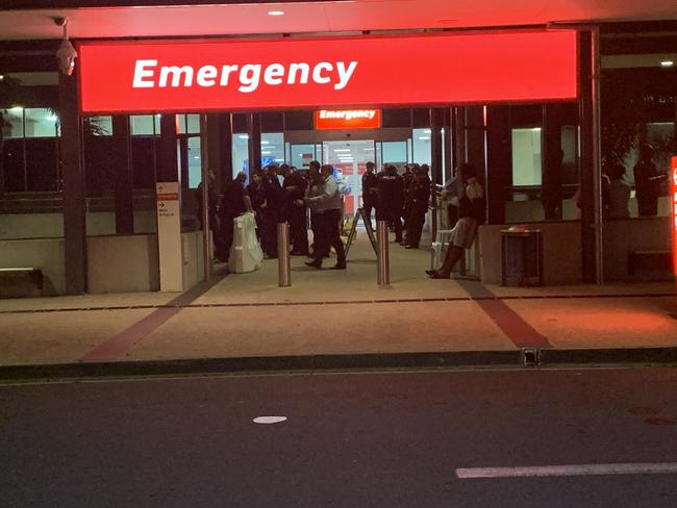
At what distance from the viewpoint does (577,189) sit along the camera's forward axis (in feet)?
49.0

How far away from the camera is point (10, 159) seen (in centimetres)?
1608

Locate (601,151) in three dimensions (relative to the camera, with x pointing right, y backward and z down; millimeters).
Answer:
(3929, -14867, -1533)

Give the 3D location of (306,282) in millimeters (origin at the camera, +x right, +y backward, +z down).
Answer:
(-492, -15414, 444)

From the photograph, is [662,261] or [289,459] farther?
[662,261]

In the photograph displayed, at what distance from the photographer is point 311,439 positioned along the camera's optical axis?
6.77 meters

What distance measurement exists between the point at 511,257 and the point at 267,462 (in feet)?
28.5

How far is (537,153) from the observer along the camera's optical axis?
15789mm

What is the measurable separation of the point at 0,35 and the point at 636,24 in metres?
9.17

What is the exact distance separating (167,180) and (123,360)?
616cm

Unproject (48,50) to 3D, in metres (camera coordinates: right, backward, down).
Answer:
(-4.32, -14.81, -3.03)

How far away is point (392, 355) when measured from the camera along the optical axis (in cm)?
949

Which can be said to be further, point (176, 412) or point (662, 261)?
point (662, 261)

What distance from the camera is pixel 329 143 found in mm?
30375

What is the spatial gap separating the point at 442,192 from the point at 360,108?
3104mm

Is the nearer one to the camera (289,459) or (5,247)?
(289,459)

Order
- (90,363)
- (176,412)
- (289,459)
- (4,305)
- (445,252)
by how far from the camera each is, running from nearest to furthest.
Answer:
(289,459) → (176,412) → (90,363) → (4,305) → (445,252)

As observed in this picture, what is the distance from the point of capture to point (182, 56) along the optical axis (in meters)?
13.9

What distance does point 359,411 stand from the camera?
25.0 ft

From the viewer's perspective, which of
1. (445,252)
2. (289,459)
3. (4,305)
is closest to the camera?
(289,459)

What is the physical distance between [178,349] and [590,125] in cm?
747

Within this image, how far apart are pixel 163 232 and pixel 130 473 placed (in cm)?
883

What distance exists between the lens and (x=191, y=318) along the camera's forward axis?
12.1 metres
